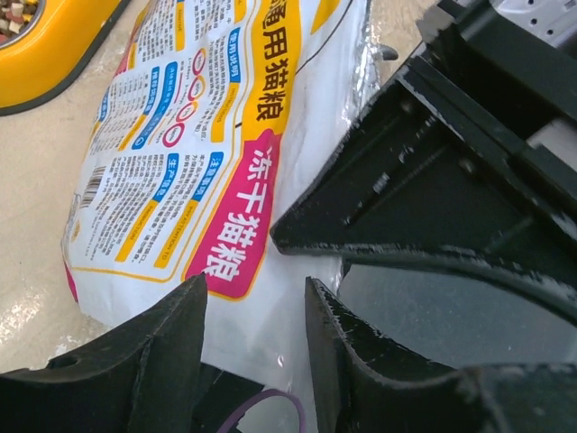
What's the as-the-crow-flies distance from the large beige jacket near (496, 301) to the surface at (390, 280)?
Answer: not in this picture
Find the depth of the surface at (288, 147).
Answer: about 17.8 cm
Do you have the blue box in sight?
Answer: no
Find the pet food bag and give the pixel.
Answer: (195, 162)
